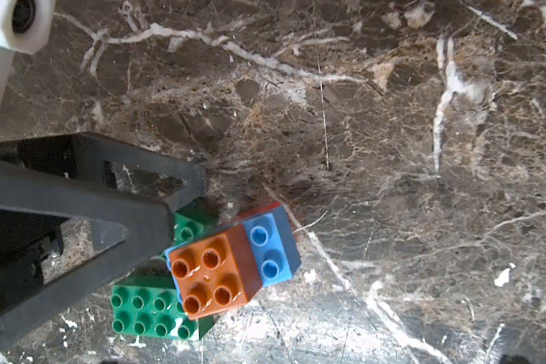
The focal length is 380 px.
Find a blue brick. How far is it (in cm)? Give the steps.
Pixel: (270, 233)
Edges: (262, 213), (286, 280)
Apparent span = √((286 - 262)² + (280 - 213)²) = 71 px
Actual span ≈ 3.3 cm
Depth = focal length × actual span / apparent span = 380 × 3.3 / 71 = 17.7 cm
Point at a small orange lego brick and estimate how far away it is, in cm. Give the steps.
Pixel: (213, 264)
Edges: (177, 286), (255, 260)
Apparent span = √((255 - 177)² + (286 - 260)²) = 82 px
Actual span ≈ 3.8 cm
Depth = focal length × actual span / apparent span = 380 × 3.8 / 82 = 17.6 cm
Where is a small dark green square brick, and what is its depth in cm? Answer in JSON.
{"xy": [145, 300], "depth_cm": 25.0}
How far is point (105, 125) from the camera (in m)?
0.271
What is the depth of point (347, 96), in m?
0.232
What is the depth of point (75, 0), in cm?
26.9
